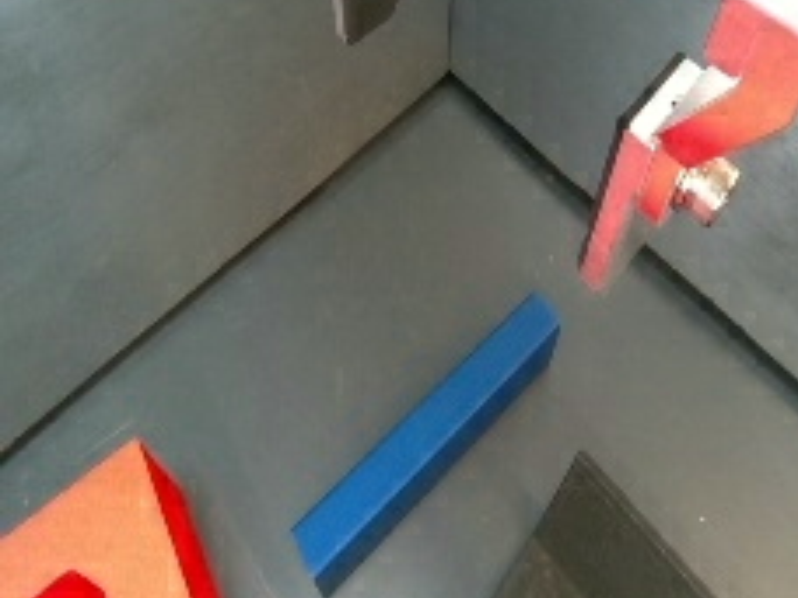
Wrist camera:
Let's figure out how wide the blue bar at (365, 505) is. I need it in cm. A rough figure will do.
About 3 cm
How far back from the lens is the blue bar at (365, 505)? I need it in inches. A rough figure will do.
About 10 in
